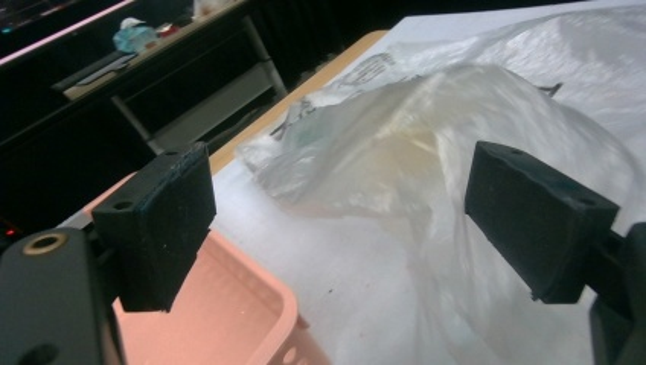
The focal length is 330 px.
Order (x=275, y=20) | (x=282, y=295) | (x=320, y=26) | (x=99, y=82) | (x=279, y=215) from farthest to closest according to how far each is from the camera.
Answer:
(x=320, y=26), (x=275, y=20), (x=99, y=82), (x=279, y=215), (x=282, y=295)

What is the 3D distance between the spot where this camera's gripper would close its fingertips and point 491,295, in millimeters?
168

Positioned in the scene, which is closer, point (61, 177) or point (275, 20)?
point (61, 177)

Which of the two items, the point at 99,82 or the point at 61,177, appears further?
the point at 61,177

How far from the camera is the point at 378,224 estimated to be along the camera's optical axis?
0.290m

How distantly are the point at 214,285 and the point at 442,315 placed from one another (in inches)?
7.88

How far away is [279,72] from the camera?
225.6cm

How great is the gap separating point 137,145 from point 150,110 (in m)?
0.175

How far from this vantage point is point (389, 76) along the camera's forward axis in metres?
0.438

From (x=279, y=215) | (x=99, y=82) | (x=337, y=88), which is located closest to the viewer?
(x=279, y=215)

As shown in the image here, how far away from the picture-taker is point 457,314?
21.3cm

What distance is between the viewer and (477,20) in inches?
21.33

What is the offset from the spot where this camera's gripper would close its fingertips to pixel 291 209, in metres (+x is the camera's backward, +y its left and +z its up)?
(-0.238, 0.038, -0.032)

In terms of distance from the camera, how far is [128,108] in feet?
4.772

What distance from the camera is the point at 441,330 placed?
20.9cm

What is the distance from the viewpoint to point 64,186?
157.3 centimetres

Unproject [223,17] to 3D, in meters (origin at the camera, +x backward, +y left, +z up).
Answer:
(-1.100, 0.336, 0.556)

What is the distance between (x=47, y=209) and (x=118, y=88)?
105.7 centimetres

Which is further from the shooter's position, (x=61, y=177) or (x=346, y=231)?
(x=61, y=177)

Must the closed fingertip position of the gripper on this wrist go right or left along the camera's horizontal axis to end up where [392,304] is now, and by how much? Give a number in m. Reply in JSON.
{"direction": "right", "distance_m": 0.044}

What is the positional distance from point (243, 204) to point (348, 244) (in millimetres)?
154

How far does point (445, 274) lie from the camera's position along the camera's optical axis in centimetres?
23.2

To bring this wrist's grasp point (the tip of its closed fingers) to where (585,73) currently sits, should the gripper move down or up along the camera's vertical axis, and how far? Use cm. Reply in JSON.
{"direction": "up", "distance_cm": 10.9}

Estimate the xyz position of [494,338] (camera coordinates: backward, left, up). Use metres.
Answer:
(-0.195, -0.101, -0.092)

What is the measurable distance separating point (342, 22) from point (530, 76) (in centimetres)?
152.4

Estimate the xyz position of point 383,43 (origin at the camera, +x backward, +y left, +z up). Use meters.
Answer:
(-0.603, -0.109, 0.256)

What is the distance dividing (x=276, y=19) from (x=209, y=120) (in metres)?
0.880
